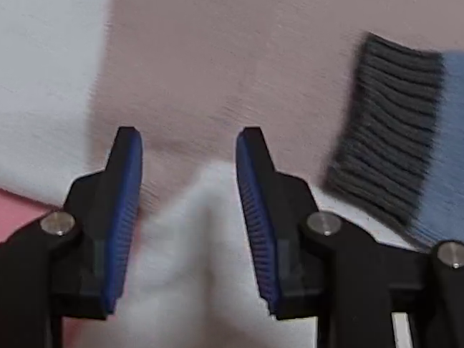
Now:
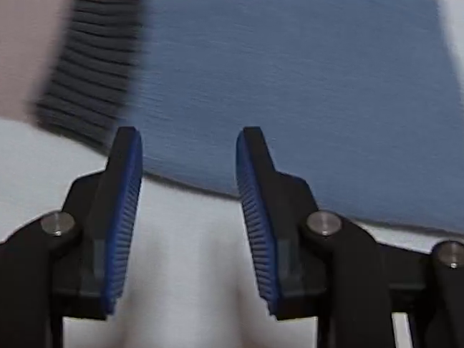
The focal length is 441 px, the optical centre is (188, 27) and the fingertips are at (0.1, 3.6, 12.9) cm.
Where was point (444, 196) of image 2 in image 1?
out of view
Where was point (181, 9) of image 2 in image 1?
out of view
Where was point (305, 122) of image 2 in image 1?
out of view
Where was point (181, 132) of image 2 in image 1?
out of view
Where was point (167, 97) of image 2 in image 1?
[460, 173]
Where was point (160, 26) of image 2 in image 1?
[452, 90]
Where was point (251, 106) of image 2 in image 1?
out of view
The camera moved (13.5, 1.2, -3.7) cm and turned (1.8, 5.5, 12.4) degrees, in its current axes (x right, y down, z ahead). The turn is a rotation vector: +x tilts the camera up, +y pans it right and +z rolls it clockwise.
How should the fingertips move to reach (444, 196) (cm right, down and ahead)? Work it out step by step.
Same point in image 1: out of view, so can't triangulate
Depth by eye ≈ 16.6 cm
Right of the camera ≈ 11.7 cm
Down from the camera ≈ 7.7 cm
From the fingertips = (right, down, depth) - fingertips = (11.7, 7.7, 16.6) - (0.1, 3.6, 12.9) = (11.6, 4.1, 3.7) cm
Between the fingers? no
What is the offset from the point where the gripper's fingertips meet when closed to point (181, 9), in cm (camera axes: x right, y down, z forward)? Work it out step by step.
Same point in image 1: out of view, so can't triangulate
Depth by eye ≈ 23.4 cm
Right of the camera = (x - centre x) * depth / focal length = (181 - 188) * 23.4 / 441 = -0.4 cm
Down from the camera = (y - centre y) * depth / focal length = (9 - 27) * 23.4 / 441 = -1.0 cm
From the fingertips = (right, down, depth) - fingertips = (-0.4, -1.0, 23.4) - (0.1, 3.6, 12.9) = (-0.5, -4.6, 10.5) cm
Between the fingers? no
